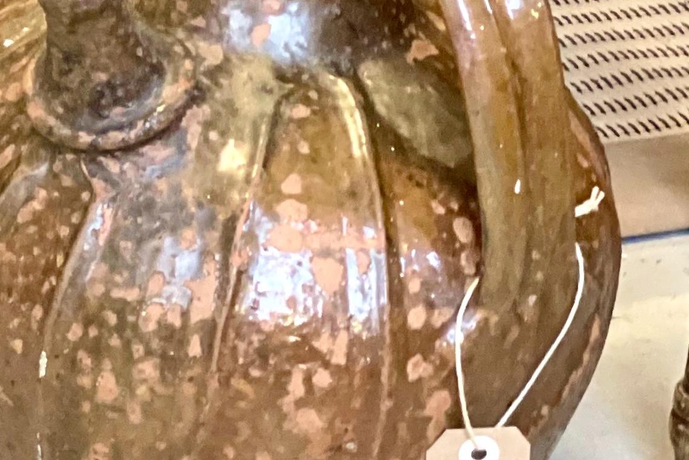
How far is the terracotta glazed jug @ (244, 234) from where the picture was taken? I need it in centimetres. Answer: 157.4cm
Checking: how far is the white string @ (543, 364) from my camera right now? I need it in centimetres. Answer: 161.4cm
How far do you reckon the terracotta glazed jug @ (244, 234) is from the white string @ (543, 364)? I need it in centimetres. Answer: 13.3cm
